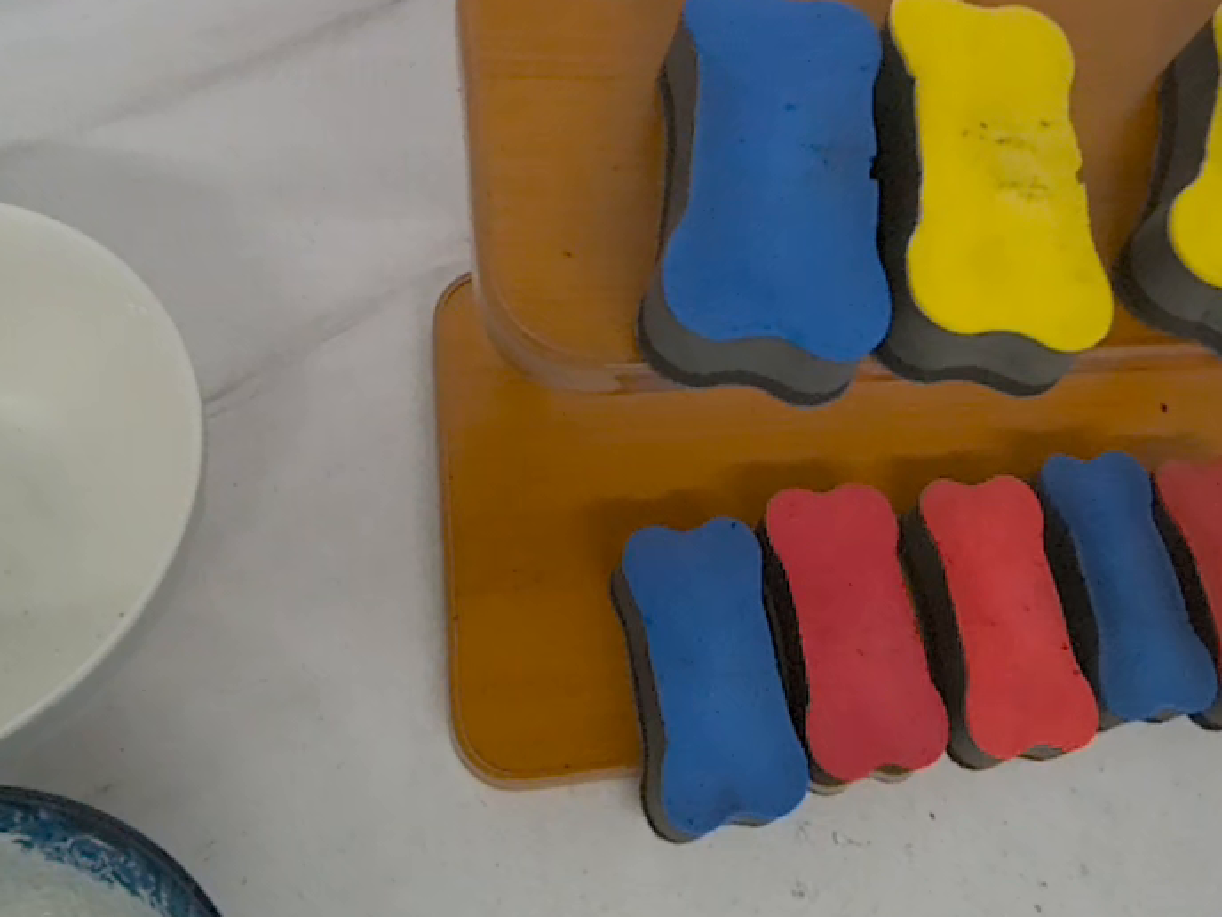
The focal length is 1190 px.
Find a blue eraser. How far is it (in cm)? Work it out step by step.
Position in the image: (723, 770)
Endpoints: (635, 688), (778, 669)
Apparent span = √((778 - 635)² + (688 - 669)²) = 144 px
Actual span ≈ 3.5 cm
Distance from the camera = focal length × actual span / apparent span = 1190 × 3.5 / 144 = 28.9 cm
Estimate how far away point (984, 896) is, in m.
0.311
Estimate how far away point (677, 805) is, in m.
0.274
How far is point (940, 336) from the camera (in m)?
0.194
